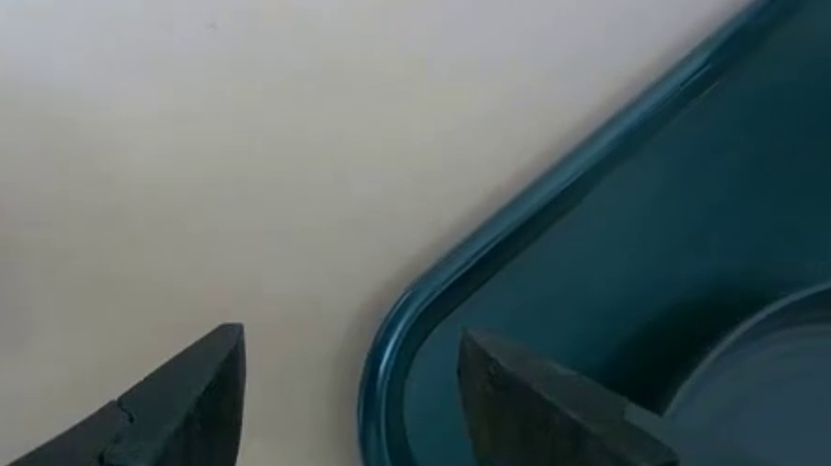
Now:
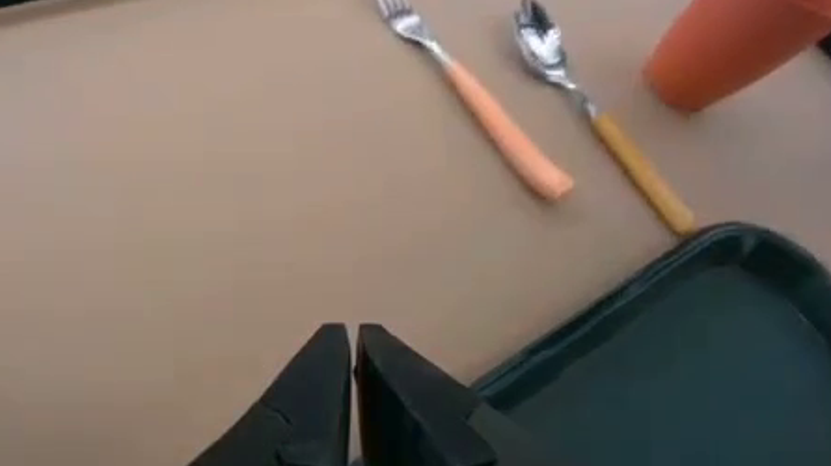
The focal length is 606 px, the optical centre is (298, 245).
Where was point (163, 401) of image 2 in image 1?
[322, 154]
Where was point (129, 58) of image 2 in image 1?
out of view
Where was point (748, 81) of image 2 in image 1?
out of view
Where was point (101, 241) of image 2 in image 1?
out of view
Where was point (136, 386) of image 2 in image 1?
[293, 143]
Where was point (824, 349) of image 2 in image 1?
out of view
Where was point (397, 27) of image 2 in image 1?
out of view
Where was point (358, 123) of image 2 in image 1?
out of view
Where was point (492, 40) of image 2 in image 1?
out of view
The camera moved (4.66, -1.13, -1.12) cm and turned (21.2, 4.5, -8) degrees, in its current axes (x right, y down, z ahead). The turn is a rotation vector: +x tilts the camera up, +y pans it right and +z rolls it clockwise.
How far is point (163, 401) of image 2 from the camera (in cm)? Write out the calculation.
In image 1: (322, 154)
Lens distortion: small
With the camera's turn undone = (322, 154) rotated by (-21.2, -4.5, 8) degrees = (271, 381)
Disparity in x = 271 - 163 = 108 px
Pixels from centre = 271 - 298 = -27 px
Depth = (focal length * move right - pixels from centre * move ahead) / disparity = (606 * 4.66 - (-27) * (-1.12)) / 108 = (2823.96 - 30.24) / 108 = 2793.72 / 108 = 25.9 cm
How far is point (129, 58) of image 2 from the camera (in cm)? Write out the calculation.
In image 1: out of view, so can't triangulate
Depth by eye: about 33.8 cm
